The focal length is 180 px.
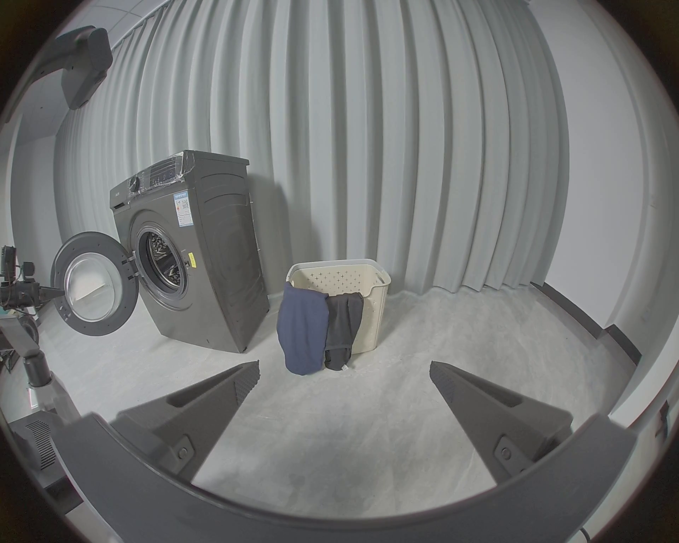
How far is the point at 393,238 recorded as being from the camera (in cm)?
102.9

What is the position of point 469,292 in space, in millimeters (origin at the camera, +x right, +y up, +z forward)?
(951, -160, 1187)

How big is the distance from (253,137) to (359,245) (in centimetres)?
84.6

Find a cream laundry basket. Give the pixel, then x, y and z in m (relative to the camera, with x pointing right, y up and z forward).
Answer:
(360, 272), at (0.097, -0.007, 0.865)

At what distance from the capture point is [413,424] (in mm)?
473

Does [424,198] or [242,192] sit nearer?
[242,192]

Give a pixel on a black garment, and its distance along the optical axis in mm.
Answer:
(344, 329), 619 mm

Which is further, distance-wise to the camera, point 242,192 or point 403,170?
point 403,170

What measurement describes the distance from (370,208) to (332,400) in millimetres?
902

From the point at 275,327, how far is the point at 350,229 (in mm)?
689

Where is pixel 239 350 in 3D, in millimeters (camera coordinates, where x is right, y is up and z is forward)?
(-453, -356, 728)

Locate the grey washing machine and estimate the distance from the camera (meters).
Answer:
(211, 247), 0.564 meters

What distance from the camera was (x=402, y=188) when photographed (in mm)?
895

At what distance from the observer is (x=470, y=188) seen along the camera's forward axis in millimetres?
867

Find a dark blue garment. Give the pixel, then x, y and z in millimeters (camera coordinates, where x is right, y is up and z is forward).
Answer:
(302, 329), at (-129, -196, 598)

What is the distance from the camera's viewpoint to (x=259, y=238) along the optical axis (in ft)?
3.336

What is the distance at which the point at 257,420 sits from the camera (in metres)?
0.489

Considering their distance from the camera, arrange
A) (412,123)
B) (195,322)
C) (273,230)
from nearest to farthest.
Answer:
(195,322)
(412,123)
(273,230)

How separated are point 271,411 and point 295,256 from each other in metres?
0.792

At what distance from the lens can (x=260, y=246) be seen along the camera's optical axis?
3.412 feet

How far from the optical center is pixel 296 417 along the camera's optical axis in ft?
1.683
